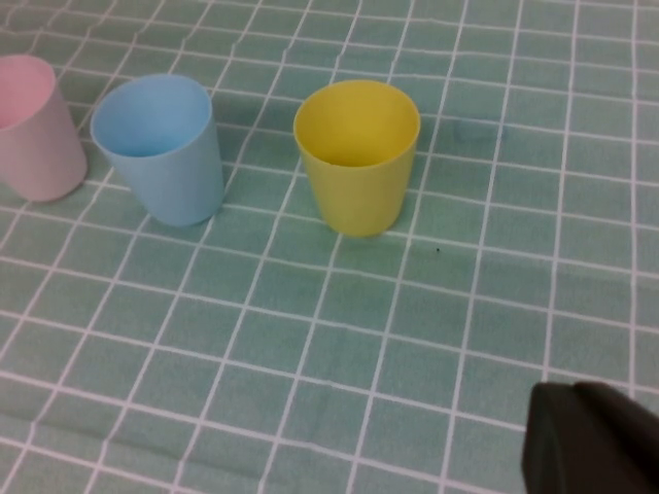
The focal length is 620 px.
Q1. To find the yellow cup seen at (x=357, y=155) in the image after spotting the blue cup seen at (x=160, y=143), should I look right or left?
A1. Right.

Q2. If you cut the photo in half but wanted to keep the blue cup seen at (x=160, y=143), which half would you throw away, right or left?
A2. Right.

